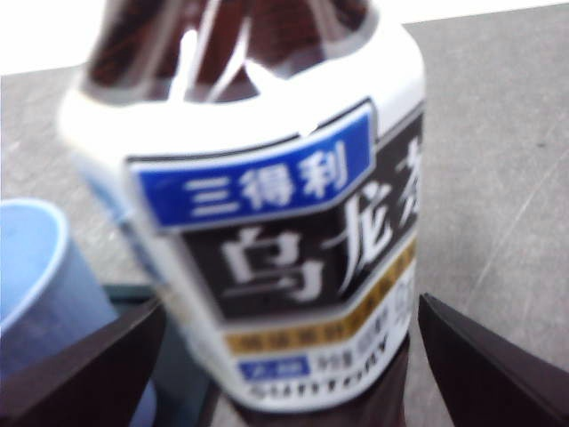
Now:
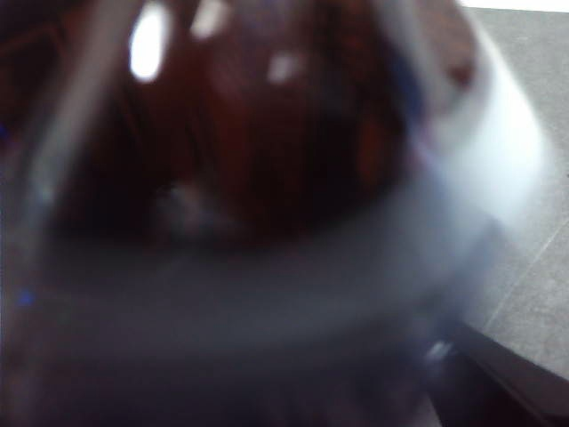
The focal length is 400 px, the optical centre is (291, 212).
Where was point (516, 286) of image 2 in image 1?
[498, 245]
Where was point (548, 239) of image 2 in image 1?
[523, 203]
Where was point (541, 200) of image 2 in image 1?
[513, 172]
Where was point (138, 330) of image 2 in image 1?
on the gripper
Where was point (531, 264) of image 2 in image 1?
[510, 226]
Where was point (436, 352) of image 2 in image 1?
on the gripper
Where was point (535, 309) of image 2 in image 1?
[518, 261]
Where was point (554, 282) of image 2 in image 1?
[532, 237]
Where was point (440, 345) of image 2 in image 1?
on the gripper
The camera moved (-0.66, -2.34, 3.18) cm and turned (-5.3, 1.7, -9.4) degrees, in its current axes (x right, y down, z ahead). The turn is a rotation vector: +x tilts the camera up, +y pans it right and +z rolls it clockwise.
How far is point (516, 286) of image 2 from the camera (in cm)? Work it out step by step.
In image 1: (498, 245)
Lens distortion: small
With the camera's turn undone = (498, 245) rotated by (5.3, -1.7, 9.4) degrees = (477, 240)
Disparity in y = 240 - 286 = -46 px
Pixels from centre = 240 - 212 = 28 px
Depth = (focal length × move down - pixels from centre × move ahead) / disparity = (400 × (-2.34) - 28 × 3.18) / (-46) = (-936 - 89.04) / (-46) = -1025.04 / (-46) = 22.3 cm
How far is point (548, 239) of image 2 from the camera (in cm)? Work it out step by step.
In image 1: (523, 203)
Lens distortion: small
With the camera's turn undone = (523, 203) rotated by (5.3, -1.7, 9.4) degrees = (509, 203)
Disparity in x = 509 - 548 = -39 px
Pixels from centre = 509 - 291 = 218 px
Depth = (focal length × move right - pixels from centre × move ahead) / disparity = (400 × (-0.66) - 218 × 3.18) / (-39) = (-264 - 693.24) / (-39) = -957.24 / (-39) = 24.5 cm
